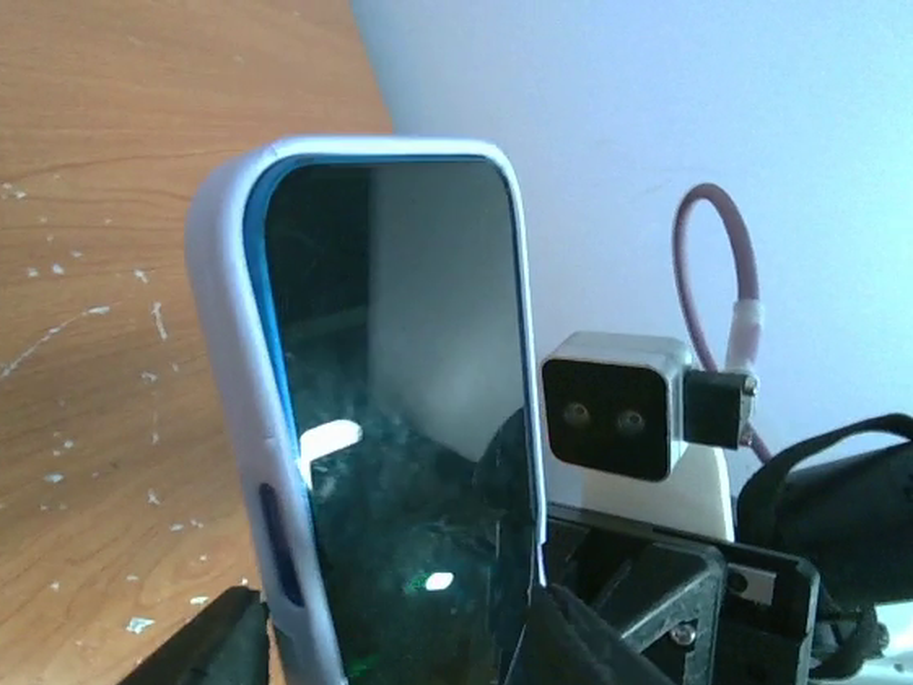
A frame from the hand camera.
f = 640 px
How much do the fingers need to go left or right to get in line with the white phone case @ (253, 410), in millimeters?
19 millimeters to the left.
